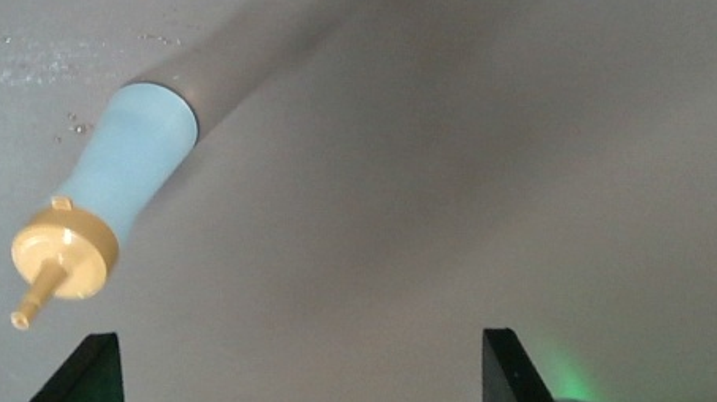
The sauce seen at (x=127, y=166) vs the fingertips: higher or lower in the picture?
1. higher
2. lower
1
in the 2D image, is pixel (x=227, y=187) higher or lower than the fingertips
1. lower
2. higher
2
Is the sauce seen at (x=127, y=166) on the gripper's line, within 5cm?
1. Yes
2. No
2
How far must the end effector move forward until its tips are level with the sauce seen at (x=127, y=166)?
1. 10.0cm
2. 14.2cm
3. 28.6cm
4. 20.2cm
4
